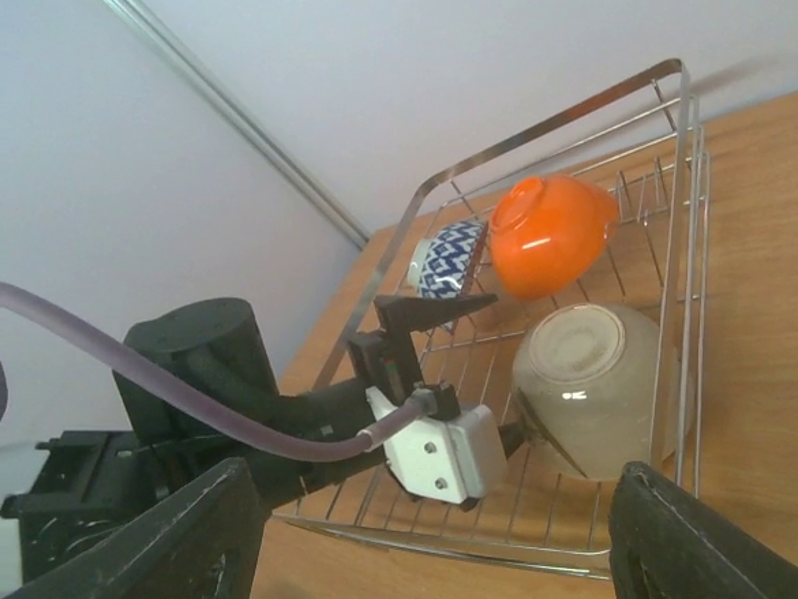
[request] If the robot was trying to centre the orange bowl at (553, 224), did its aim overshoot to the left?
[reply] Yes.
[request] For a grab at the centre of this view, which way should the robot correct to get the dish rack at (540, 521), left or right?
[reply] Right.
